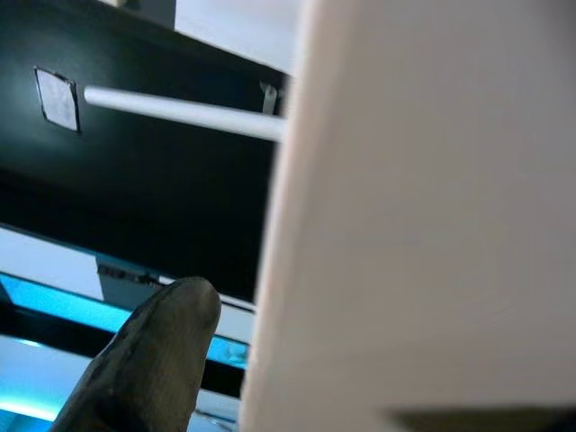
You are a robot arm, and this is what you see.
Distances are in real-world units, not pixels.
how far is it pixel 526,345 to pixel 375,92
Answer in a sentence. Pixel 375,92 lies at a distance from pixel 526,345 of about 0.062 m.
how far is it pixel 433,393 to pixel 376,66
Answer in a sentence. Pixel 376,66 lies at a distance from pixel 433,393 of about 0.073 m.
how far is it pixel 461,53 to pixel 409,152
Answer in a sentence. Pixel 409,152 lies at a distance from pixel 461,53 of about 0.023 m.
